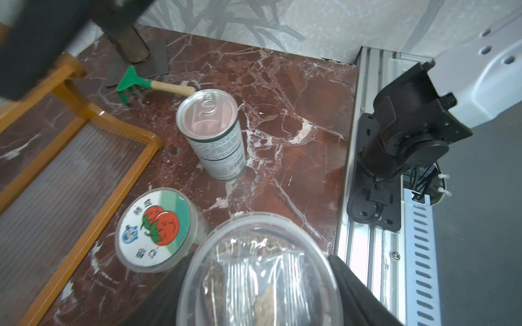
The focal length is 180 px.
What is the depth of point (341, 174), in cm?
31.6
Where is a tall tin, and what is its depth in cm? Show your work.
Location: (207, 121)
Endpoints: (193, 149), (238, 120)
Size in the image = √((238 - 193)² + (149 - 120)²) = 54 px
Real size ≈ 6.6 cm
Depth = focal length · real size / size in the image = 180 · 6.6 / 54 = 22.0 cm
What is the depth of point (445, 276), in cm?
24.4
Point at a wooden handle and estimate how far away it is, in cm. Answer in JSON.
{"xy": [182, 90], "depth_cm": 38.9}
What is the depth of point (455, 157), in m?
0.320
